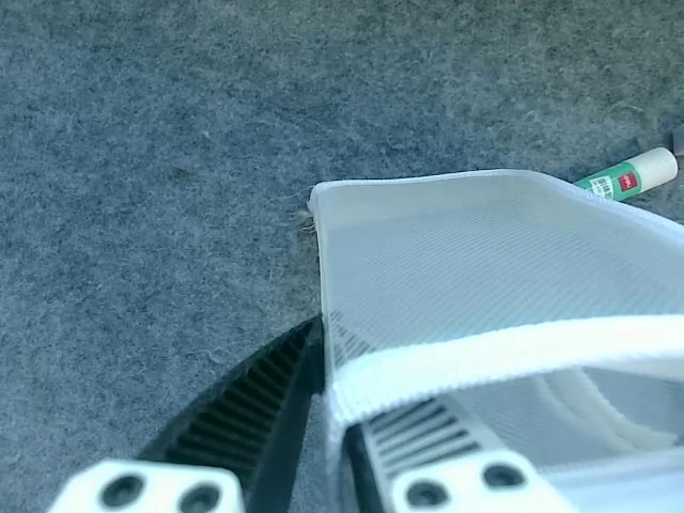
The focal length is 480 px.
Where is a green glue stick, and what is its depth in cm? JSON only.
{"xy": [652, 168], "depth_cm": 26.5}
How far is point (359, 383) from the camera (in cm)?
9.9
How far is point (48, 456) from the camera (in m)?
0.278
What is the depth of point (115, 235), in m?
0.290
